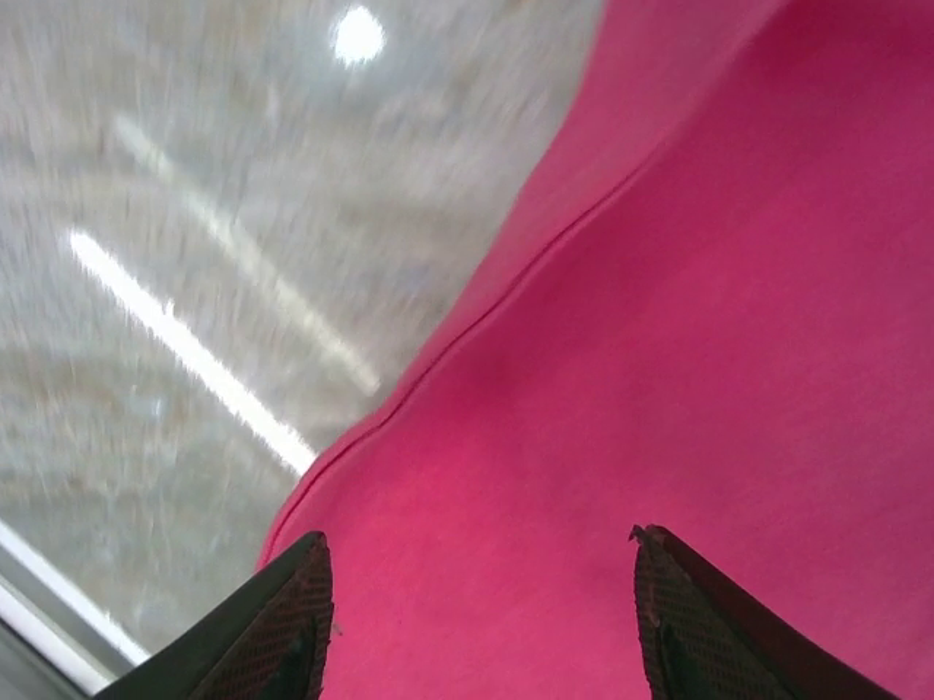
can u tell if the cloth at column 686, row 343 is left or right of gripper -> Right
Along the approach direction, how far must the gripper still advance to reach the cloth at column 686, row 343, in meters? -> 0.070 m
